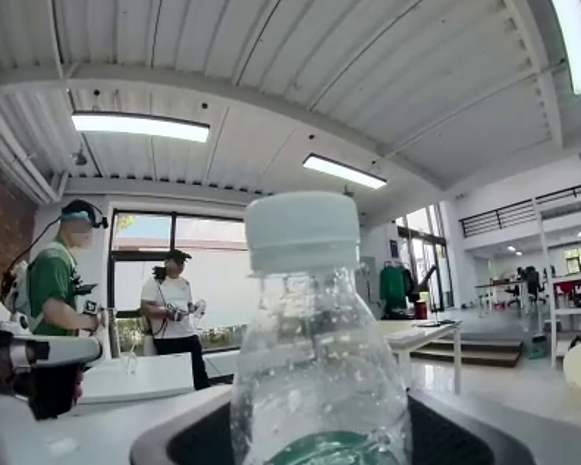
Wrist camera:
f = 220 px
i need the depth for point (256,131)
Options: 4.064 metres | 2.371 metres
2.371 metres
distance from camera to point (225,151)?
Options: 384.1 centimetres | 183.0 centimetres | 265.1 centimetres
265.1 centimetres
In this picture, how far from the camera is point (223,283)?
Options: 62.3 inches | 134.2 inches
134.2 inches
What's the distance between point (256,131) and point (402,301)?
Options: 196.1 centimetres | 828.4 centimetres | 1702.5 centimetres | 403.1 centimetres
403.1 centimetres
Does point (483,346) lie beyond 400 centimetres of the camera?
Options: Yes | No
No
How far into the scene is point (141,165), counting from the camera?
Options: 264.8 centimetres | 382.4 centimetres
264.8 centimetres
